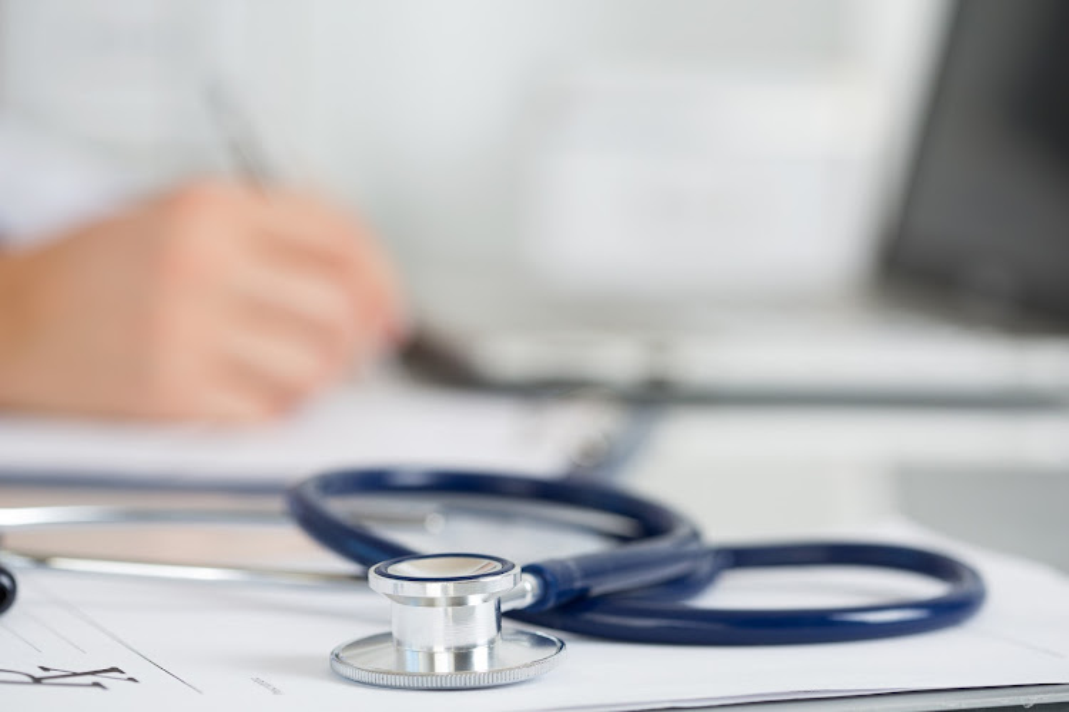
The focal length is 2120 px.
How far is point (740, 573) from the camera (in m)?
0.519
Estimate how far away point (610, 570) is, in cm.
45.4
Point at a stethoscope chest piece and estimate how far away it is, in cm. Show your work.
Location: (448, 628)
Edges: (331, 654), (559, 640)
Size in pixels = √((559 − 331)² + (654 − 640)²) = 228 px
Actual size ≈ 4.5 cm
Depth = focal length × actual size / size in pixels = 2120 × 4.5 / 228 = 41.8 cm
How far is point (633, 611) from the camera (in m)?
0.452
